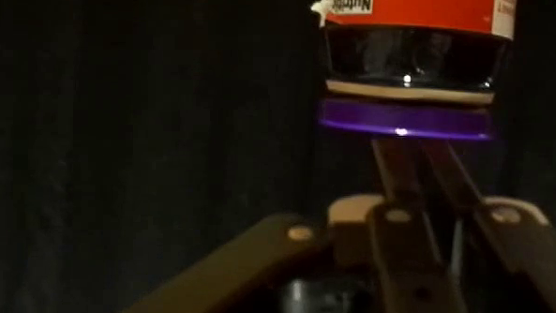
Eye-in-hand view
Is it the spot at pixel (24, 61) or the spot at pixel (387, 194) that's farther from the camera?
The spot at pixel (24, 61).

is the spot at pixel (381, 163) behind the spot at pixel (210, 126) depth-wise
Answer yes or no.
No.

In this image, is the spot at pixel (34, 240) over 1000 mm away from the camera? Answer yes or no.
No.

